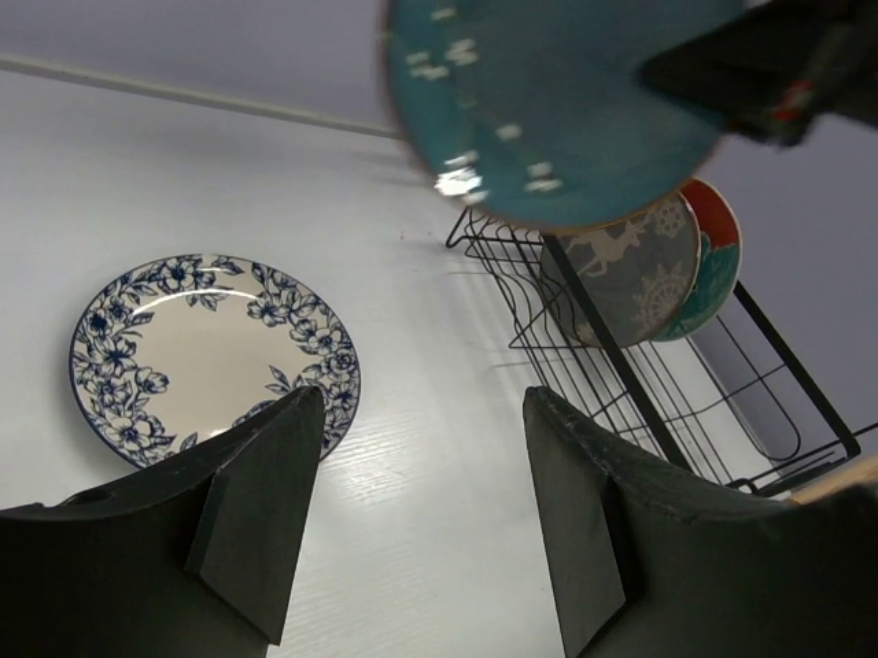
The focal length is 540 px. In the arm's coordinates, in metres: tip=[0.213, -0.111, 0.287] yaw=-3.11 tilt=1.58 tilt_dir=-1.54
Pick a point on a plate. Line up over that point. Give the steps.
Plate: pixel (194, 342)
Going straight down, the gripper lands at: (235, 610)
Error right in the image: about -0.076 m
Error up in the image: about 0.189 m
Image right, in the arm's axes = (cos(yaw), sin(yaw)) = (cos(-3.11), sin(-3.11)) = (-1.000, -0.032)
Image up, in the arm's axes = (-sin(yaw), cos(yaw)) = (0.032, -1.000)
Move = error right * image right + error up * image up = -0.076 * (-1.000, -0.032) + 0.189 * (0.032, -1.000) = (0.082, -0.187) m
New position = tip + move = (0.213, -0.111) + (0.082, -0.187) = (0.295, -0.298) m
Length of the move = sqrt(0.082^2 + (-0.187)^2) = 0.204 m
Already lined up (within 0.02 m)? 0.204 >= 0.02, so no
